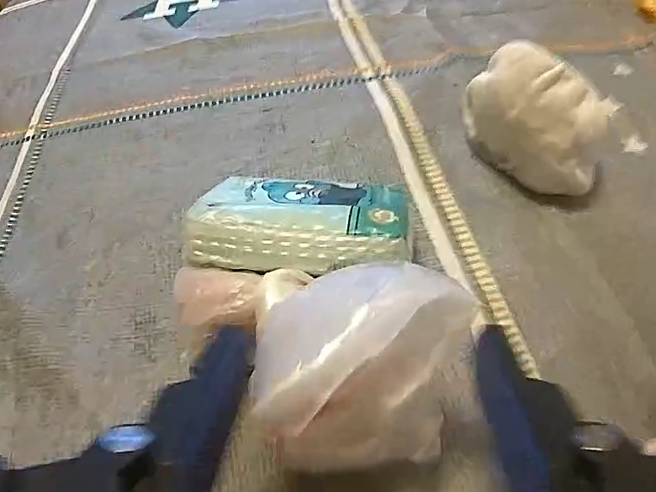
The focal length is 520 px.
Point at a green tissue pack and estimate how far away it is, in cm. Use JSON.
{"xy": [298, 220], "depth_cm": 16.4}
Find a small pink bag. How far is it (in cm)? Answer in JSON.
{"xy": [219, 296], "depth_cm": 15.1}
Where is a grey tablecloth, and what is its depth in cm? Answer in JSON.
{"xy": [113, 166], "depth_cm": 24.0}
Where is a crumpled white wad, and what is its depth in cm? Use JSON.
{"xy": [534, 124], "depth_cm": 20.0}
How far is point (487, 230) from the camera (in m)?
0.21
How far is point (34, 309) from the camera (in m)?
0.18
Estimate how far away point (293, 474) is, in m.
0.14
